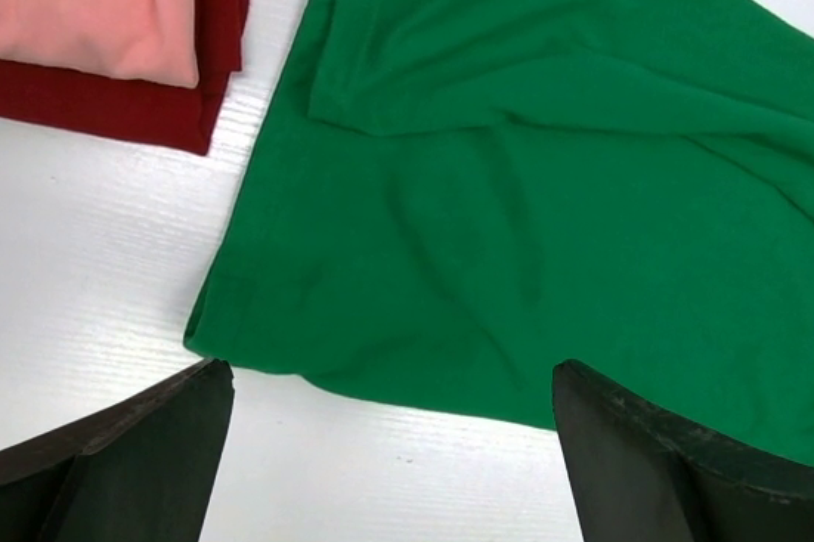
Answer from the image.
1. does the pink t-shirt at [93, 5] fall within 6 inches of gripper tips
no
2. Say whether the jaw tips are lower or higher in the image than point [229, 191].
lower
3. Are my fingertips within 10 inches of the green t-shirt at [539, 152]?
yes
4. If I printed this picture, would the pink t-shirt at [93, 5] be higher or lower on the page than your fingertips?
higher
